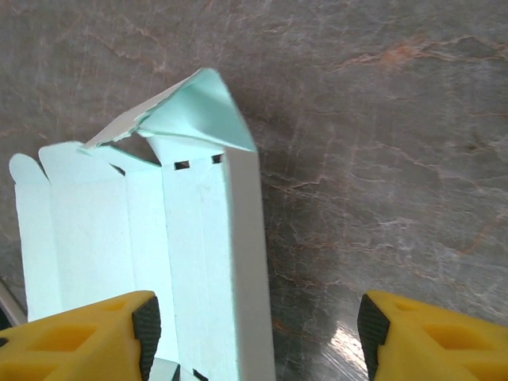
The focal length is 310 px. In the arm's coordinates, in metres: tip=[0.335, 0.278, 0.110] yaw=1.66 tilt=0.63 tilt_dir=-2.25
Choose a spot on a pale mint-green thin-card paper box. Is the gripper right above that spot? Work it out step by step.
Pale mint-green thin-card paper box: at (115, 224)
Where the gripper would land: (332, 246)
Error right in the image ~ -0.178 m
Error up in the image ~ 0.001 m
Image right, in the arm's axes = (cos(yaw), sin(yaw)) = (cos(1.66), sin(1.66)) = (-0.089, 0.996)
Image up, in the arm's axes = (-sin(yaw), cos(yaw)) = (-0.996, -0.089)
Move = error right * image right + error up * image up = -0.178 * (-0.089, 0.996) + 0.001 * (-0.996, -0.089) = (0.015, -0.177) m
New position = tip + move = (0.335, 0.278) + (0.015, -0.177) = (0.350, 0.101) m
Distance to move = sqrt(0.015**2 + (-0.177)**2) = 0.178 m
Lined up (within 0.02 m)? 0.178 >= 0.02, so no
